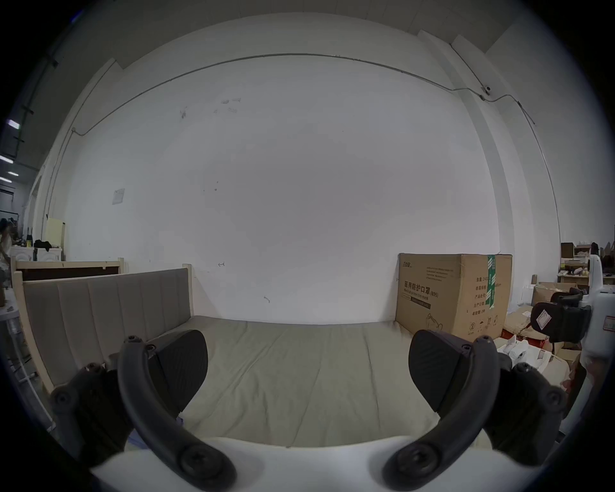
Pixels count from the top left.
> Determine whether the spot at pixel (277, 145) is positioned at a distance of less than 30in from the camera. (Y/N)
N
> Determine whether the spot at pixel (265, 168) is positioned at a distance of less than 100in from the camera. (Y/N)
Y
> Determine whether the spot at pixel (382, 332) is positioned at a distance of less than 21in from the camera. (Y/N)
N
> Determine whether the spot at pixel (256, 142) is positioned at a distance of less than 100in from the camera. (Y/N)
Y
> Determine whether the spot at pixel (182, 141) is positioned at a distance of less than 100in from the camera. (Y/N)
Y
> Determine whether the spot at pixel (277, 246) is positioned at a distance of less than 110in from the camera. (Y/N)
Y
